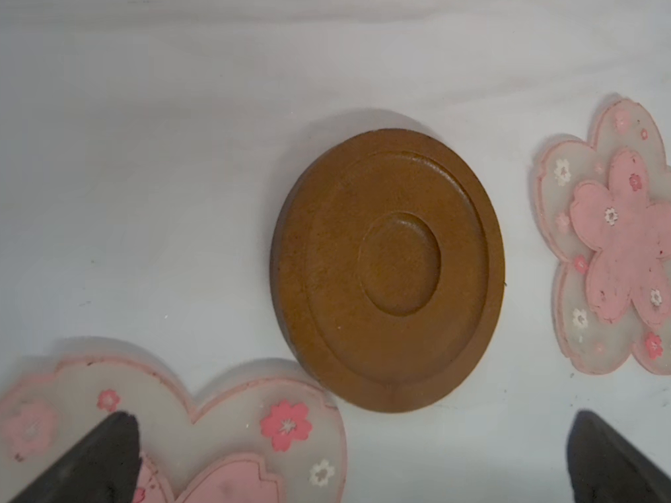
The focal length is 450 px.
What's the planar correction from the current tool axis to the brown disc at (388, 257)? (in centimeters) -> right: 1.7 centimeters / down: 2.1 centimeters
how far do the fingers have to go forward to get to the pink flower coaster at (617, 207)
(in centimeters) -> 16.7 centimeters
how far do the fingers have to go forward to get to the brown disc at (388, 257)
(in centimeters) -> 9.4 centimeters
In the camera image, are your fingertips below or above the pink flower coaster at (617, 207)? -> below
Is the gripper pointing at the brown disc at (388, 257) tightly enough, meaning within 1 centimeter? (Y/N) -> N
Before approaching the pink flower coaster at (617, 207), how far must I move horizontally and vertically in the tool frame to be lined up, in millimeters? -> right: 159 millimeters / down: 40 millimeters
